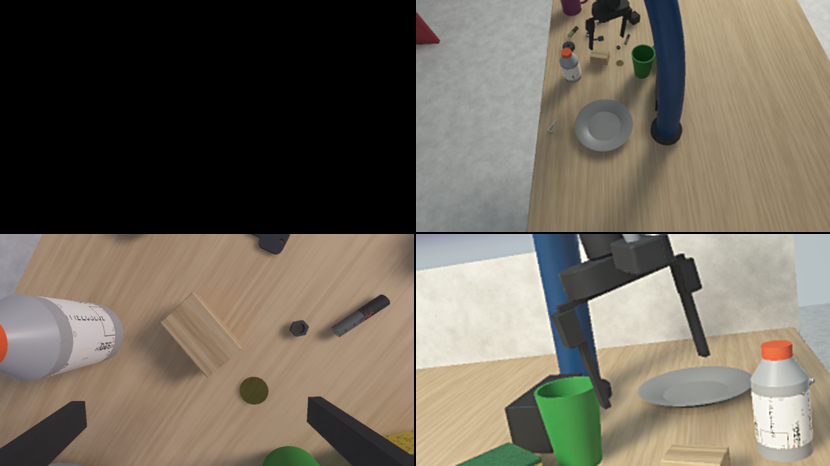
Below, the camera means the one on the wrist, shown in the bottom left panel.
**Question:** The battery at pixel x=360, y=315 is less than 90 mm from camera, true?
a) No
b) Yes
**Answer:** a)

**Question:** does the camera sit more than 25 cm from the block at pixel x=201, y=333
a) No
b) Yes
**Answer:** a)

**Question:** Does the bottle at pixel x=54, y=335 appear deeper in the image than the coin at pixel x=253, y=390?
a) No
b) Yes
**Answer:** a)

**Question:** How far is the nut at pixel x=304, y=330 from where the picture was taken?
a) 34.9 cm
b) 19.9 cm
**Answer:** b)

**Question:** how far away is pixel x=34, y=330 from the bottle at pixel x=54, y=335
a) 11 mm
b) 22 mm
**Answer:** a)

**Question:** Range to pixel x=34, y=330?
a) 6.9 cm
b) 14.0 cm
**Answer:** b)

